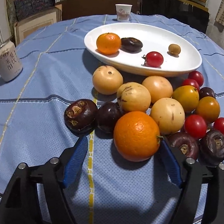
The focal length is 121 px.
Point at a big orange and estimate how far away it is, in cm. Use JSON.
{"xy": [136, 136], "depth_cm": 9.1}
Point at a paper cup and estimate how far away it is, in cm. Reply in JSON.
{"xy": [123, 15], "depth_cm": 40.8}
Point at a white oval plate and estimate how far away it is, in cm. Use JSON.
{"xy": [182, 69], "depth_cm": 15.3}
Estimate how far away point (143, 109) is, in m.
0.127
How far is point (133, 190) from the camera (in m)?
0.094
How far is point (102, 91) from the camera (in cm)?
15.3
